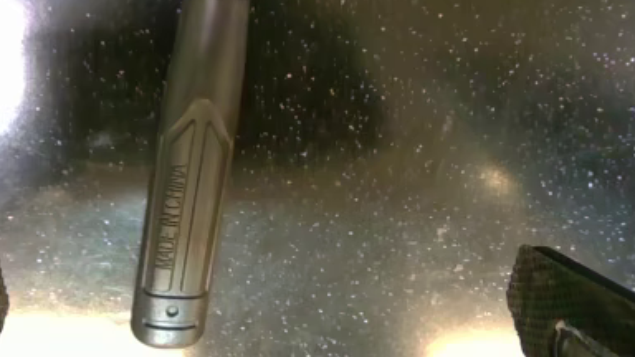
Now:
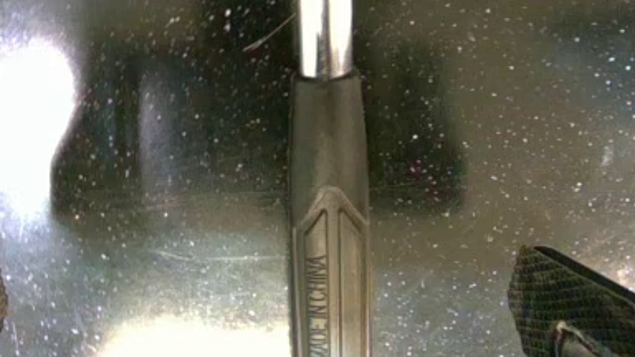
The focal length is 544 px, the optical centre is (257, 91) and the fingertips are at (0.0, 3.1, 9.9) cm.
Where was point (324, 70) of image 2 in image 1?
out of view
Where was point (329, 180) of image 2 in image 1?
[203, 93]
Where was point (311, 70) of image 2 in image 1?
out of view
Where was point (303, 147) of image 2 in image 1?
[184, 57]
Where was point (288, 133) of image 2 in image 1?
[173, 46]
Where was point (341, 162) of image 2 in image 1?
[217, 80]
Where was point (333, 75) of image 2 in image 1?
out of view
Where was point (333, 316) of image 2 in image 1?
[183, 226]
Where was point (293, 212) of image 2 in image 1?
[164, 120]
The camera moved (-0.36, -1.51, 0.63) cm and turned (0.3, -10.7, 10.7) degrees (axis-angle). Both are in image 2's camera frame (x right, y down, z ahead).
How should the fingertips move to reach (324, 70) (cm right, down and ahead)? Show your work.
Match in image 1: out of view, so can't triangulate
Depth ≈ 9.7 cm
Right of the camera = (x − centre x) × depth / focal length = (324 − 257) × 9.7 / 544 = 1.2 cm
Down from the camera = (y − centre y) × depth / focal length = (70 − 91) × 9.7 / 544 = -0.4 cm
From the fingertips = (right, down, depth) − fingertips = (1.2, -0.4, 9.7) − (0.0, 3.1, 9.9) = (1.2, -3.5, -0.2) cm
Between the fingers? no
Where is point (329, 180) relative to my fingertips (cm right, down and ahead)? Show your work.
Match in image 1: (203, 93)
Lens distortion: small
With the camera's turn undone = (203, 93) rotated by (-0.3, 10.7, -10.7) degrees = (306, 96)
Shift in y = 96 − 180 = -84 px
Pixels from centre = 96 − 91 = 5 px
Depth = (focal length × move down − pixels from centre × move ahead) / shift = (544 × (-1.51) − 5 × 0.63) / (-84) = (-821.44 − 3.15) / (-84) = -824.59 / (-84) = 9.8 cm
Right of the camera = (x − centre x) × depth / focal length = (329 − 257) × 9.8 / 544 = 1.3 cm
Down from the camera = (y − centre y) × depth / focal length = (180 − 91) × 9.8 / 544 = 1.6 cm
From the fingertips = (right, down, depth) − fingertips = (1.3, 1.6, 9.8) − (0.0, 3.1, 9.9) = (1.3, -1.5, -0.1) cm
Between the fingers? maybe
